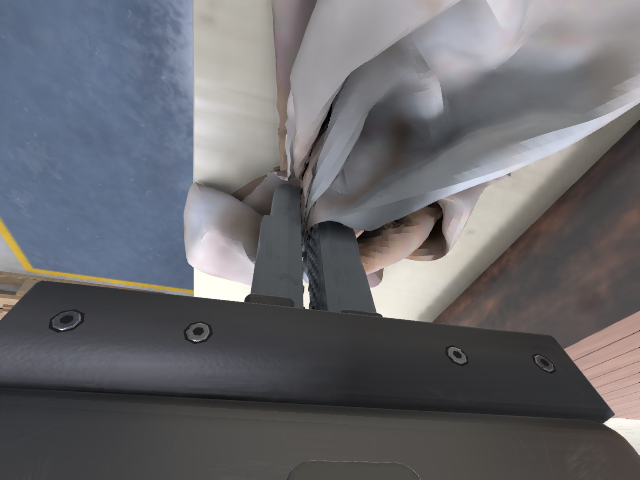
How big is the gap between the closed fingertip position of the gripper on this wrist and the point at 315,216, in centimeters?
3.7

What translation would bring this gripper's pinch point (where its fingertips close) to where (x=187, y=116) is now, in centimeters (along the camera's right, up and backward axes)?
(-41.0, 37.4, -87.9)

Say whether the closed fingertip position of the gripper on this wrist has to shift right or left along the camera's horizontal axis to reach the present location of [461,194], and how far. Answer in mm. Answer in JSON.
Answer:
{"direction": "right", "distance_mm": 61}

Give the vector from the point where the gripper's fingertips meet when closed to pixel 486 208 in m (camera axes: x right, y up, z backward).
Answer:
(0.090, 0.000, -0.009)

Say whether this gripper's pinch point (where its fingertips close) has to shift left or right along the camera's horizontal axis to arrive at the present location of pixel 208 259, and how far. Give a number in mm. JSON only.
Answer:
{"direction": "left", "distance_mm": 43}

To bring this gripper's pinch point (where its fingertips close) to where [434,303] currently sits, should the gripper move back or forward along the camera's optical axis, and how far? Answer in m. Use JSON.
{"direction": "forward", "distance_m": 0.082}

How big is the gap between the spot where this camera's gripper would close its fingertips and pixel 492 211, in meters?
0.095

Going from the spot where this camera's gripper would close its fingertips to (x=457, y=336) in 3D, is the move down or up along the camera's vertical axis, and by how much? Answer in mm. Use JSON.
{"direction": "down", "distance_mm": 37}

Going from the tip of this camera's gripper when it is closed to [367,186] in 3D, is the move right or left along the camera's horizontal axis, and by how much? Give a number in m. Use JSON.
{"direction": "right", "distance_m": 0.026}

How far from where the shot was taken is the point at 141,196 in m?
1.287

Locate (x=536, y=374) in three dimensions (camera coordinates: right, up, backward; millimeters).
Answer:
(44, -28, -67)

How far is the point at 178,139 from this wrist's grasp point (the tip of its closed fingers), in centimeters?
109.8

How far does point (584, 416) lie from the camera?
0.062 m

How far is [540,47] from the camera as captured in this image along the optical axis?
10.2 centimetres

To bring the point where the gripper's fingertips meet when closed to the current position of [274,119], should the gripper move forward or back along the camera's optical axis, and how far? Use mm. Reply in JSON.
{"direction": "back", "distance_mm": 28}

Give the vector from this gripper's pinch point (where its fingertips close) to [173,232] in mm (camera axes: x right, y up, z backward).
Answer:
(-643, 18, -1300)

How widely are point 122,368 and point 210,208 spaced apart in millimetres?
99

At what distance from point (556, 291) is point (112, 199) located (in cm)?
149.1

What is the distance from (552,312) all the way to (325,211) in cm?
12.1

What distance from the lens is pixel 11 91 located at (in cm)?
96.6
